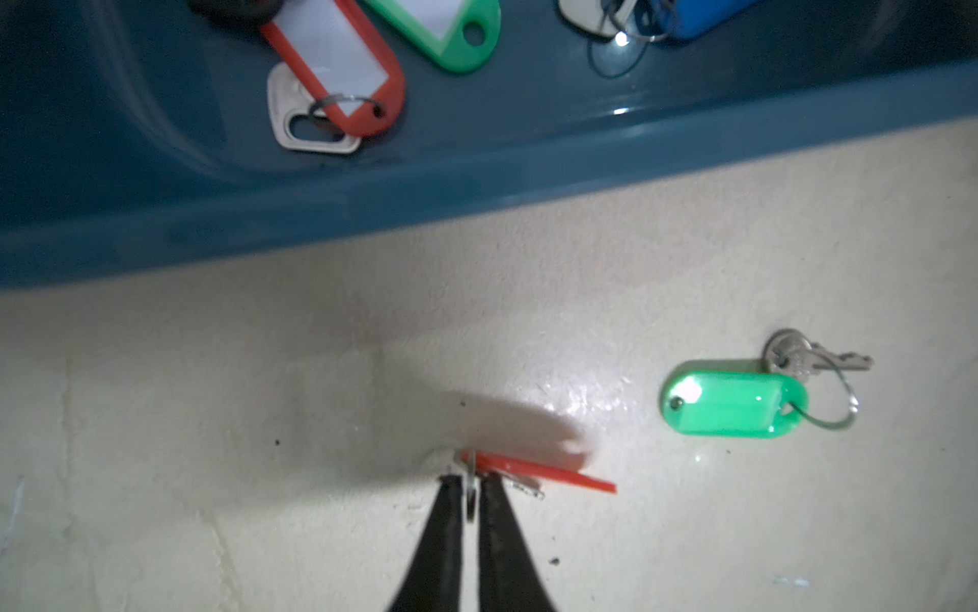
Sighting down the gripper, is the green tag at (731, 404) within 2 inches of that line?
=> No
How far forward, along the gripper's axis, is the green tag at (731, 404) from the tips of the jaws (inches)?
=> ~0.9 inches
